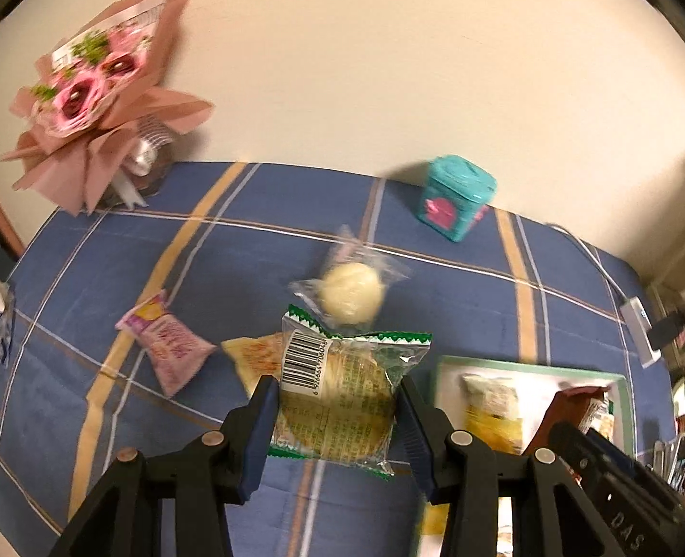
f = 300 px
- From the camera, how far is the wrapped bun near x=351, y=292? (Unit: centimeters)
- Approximately 25.5 centimeters.
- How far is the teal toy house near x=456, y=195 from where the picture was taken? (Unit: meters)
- The teal toy house near x=456, y=195 sits about 0.321 meters away.
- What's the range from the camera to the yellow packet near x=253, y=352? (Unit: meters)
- Close to 0.229 meters.
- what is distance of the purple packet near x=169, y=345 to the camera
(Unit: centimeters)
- Maybe 22.1 centimeters.
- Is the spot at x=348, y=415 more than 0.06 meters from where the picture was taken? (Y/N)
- Y
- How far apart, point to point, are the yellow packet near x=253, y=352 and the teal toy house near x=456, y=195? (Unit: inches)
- About 10.9 inches.
